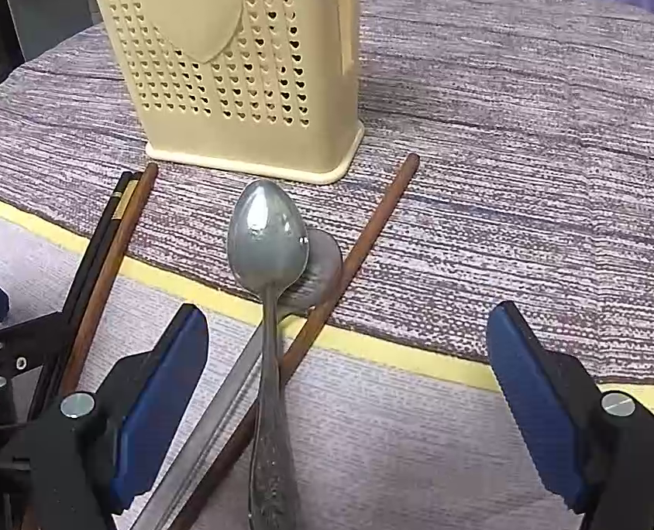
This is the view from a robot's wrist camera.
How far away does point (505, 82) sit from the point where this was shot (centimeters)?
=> 31.3 centimeters
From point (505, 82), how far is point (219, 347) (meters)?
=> 0.270 meters
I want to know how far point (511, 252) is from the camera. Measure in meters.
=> 0.212 meters
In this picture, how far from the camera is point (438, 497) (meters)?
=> 0.145 meters
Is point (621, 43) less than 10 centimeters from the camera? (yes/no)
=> no
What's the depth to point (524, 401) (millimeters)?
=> 93 millimeters
